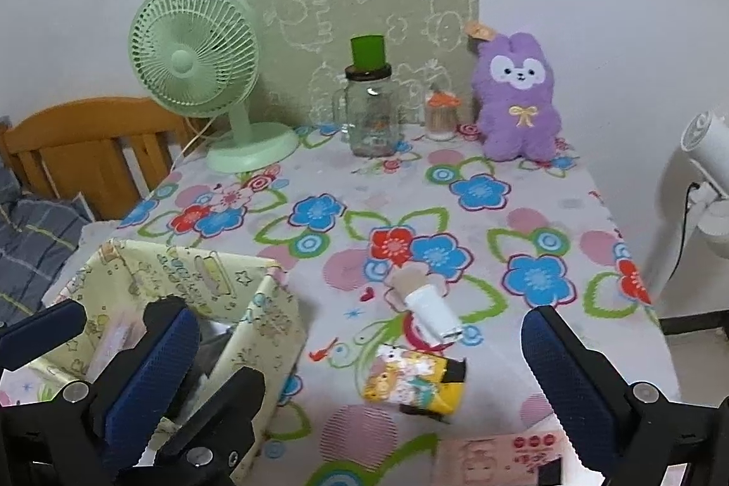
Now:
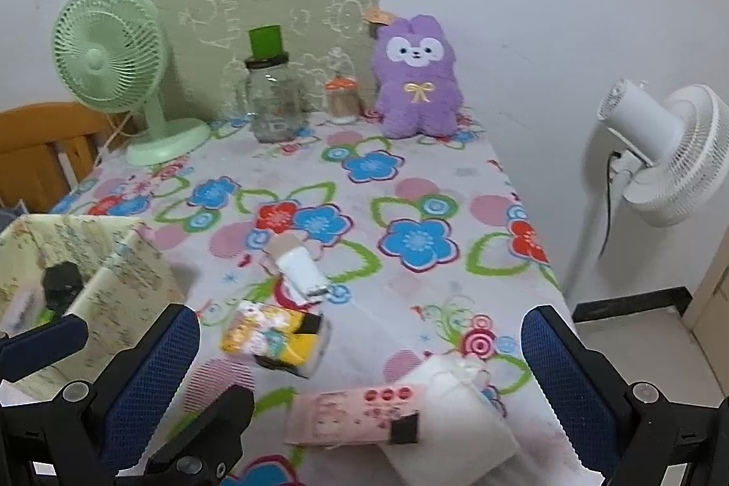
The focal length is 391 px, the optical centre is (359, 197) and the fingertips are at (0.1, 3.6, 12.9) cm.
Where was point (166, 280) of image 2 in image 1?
[294, 322]
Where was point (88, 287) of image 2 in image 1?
[229, 344]
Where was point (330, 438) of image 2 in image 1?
[481, 484]
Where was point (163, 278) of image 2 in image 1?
[292, 320]
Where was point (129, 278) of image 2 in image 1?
[266, 328]
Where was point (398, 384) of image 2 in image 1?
[541, 431]
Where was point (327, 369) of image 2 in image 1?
[467, 413]
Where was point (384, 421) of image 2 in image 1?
[533, 467]
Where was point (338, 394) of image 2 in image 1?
[486, 441]
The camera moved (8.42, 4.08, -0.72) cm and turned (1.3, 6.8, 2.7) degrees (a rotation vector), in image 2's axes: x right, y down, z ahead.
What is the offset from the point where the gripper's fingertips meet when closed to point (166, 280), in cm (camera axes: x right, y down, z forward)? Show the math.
In image 1: (294, 322)
Lens distortion: too large to triangulate
Depth ≈ 30.5 cm
Right of the camera ≈ -16.8 cm
Down from the camera ≈ 7.2 cm
Offset = (right, down, depth) - fingertips = (-16.8, 7.2, 30.5) - (0.1, 3.6, 12.9) = (-16.9, 3.6, 17.6) cm
Is that point where the fingertips would close? no
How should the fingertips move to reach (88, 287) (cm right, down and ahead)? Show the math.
In image 1: (229, 344)
Lens distortion: too large to triangulate
Depth ≈ 21.6 cm
Right of the camera ≈ -18.6 cm
Down from the camera ≈ 6.2 cm
Offset = (right, down, depth) - fingertips = (-18.6, 6.2, 21.6) - (0.1, 3.6, 12.9) = (-18.7, 2.6, 8.7) cm
Is that point where the fingertips would close? no
